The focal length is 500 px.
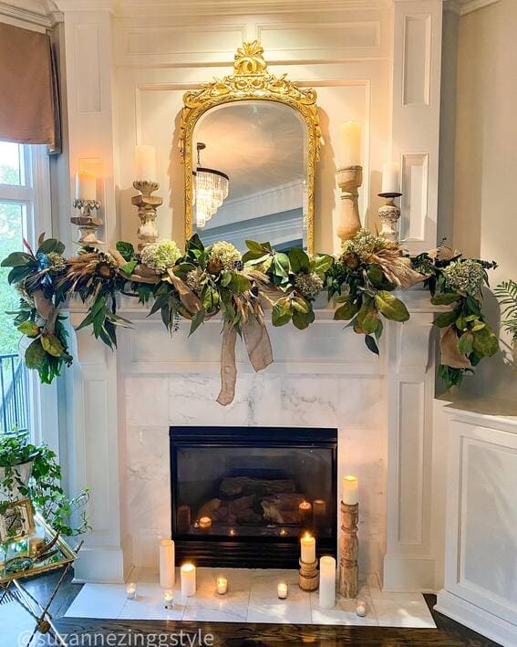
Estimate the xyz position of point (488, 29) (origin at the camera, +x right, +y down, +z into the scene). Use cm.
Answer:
(105, -135, 229)

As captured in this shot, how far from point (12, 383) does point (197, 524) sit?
1.21 meters

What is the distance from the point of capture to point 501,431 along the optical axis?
78.2 inches

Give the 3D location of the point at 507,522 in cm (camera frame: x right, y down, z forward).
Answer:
(100, 80, 201)

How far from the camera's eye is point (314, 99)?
231 centimetres

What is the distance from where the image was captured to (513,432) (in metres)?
1.95

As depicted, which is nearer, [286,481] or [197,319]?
[197,319]

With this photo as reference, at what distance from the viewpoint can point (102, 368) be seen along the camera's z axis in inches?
93.0

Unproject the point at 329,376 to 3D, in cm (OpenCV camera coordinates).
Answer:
(34, 25, 239)

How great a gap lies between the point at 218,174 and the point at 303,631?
2042mm

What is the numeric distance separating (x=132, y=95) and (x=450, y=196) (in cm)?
160

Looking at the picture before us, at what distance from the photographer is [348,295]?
2111 millimetres

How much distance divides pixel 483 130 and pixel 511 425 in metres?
1.34

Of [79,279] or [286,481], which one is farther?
[286,481]

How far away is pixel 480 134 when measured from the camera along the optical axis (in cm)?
233

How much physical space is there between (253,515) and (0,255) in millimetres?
1841

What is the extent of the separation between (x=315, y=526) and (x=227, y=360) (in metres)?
1.03

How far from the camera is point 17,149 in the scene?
8.33 feet

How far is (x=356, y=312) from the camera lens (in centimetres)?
207

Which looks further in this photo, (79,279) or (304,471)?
(304,471)

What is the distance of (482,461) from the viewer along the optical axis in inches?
81.4
